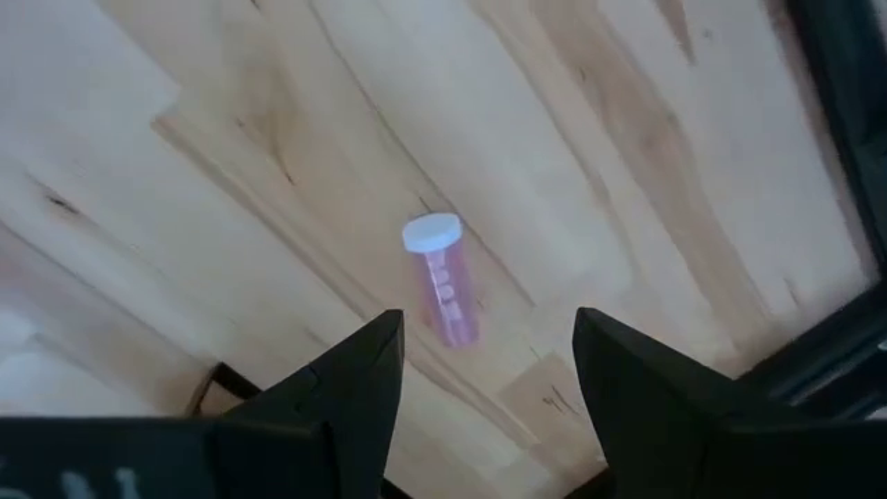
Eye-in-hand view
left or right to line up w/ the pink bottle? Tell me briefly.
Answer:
Left, as far as I can tell.
